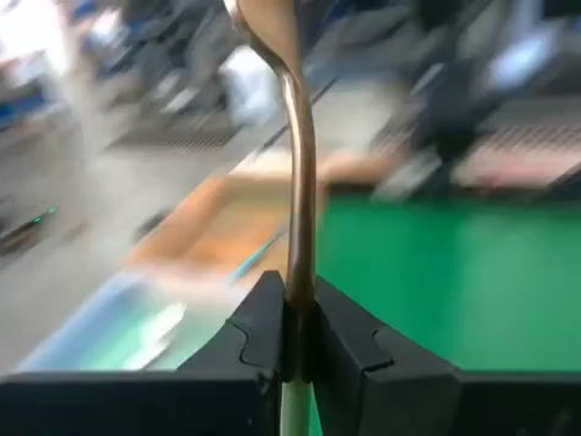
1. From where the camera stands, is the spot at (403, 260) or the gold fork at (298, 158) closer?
gold fork at (298, 158)
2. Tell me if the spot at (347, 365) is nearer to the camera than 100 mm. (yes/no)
Yes.
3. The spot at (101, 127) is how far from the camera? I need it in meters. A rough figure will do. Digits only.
4.58
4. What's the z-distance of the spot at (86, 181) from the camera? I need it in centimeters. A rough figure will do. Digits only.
325
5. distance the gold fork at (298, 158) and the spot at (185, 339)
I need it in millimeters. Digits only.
380
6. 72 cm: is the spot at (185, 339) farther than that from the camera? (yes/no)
No.
